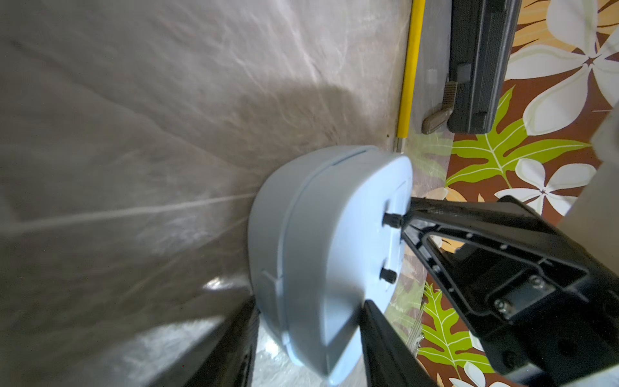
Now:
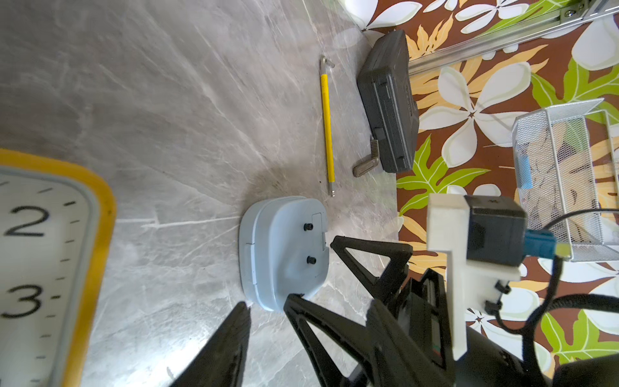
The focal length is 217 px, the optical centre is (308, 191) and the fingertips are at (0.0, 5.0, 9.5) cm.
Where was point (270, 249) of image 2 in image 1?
[328, 271]
